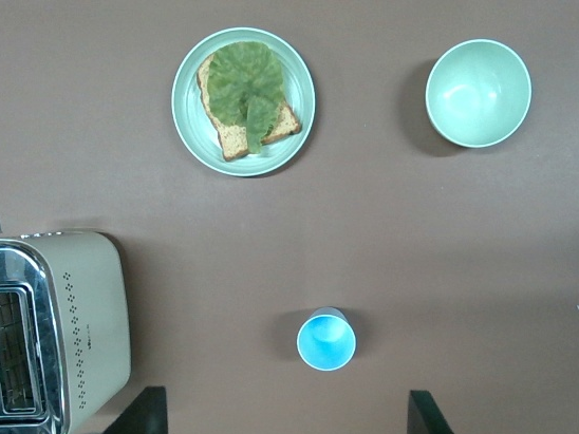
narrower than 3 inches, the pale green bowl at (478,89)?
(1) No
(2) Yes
1
